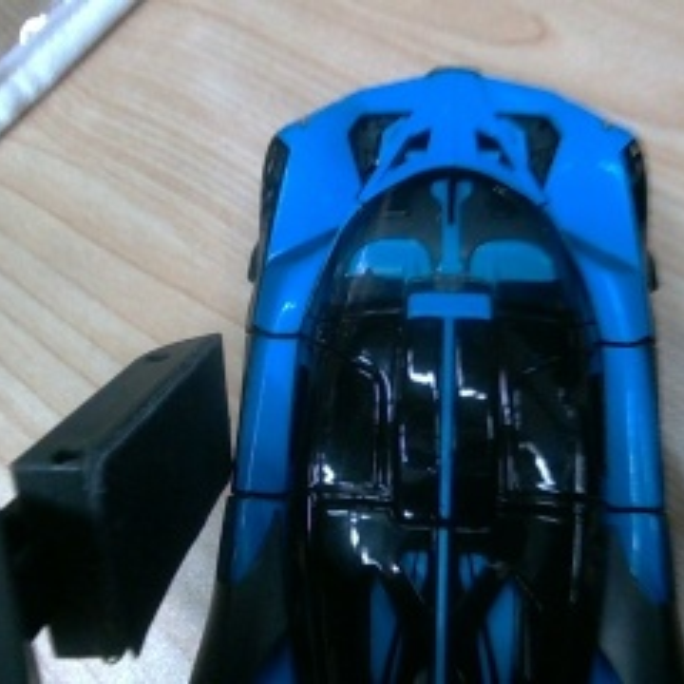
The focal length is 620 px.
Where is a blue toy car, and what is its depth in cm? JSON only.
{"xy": [446, 548], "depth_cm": 7.2}
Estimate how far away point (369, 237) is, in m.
0.09
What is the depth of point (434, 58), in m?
0.15
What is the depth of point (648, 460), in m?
0.08
